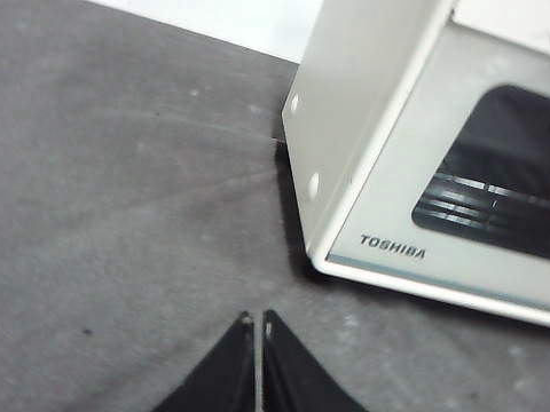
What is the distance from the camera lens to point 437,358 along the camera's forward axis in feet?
1.034

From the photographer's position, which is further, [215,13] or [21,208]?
[215,13]

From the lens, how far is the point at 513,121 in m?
0.252

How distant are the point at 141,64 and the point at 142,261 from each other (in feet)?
0.973

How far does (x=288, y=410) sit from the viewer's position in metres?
0.078

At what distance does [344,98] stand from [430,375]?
0.549 ft

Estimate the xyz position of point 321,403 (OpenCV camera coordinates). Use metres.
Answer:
(0.007, 0.030, 0.080)

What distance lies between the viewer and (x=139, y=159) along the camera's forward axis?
0.383 meters

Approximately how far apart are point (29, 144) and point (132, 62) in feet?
0.662

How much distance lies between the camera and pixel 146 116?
0.442 metres

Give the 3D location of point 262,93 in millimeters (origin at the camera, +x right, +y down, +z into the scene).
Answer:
(-13, -124, 570)

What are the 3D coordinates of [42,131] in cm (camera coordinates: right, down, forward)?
(-16.8, -5.4, 37.2)

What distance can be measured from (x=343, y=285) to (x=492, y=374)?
10.2 cm

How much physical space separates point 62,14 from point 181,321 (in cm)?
44.5

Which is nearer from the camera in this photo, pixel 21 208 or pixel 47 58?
pixel 21 208

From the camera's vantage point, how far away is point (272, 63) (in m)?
0.664

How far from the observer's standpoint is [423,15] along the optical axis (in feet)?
0.760

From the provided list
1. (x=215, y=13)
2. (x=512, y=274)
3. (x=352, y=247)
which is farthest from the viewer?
(x=215, y=13)

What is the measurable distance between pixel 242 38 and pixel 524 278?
47.7 centimetres

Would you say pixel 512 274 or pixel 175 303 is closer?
pixel 175 303

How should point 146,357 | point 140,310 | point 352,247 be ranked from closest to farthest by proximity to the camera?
point 146,357 → point 140,310 → point 352,247

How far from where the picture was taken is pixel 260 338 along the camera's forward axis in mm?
230

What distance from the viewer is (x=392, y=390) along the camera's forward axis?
0.283 metres
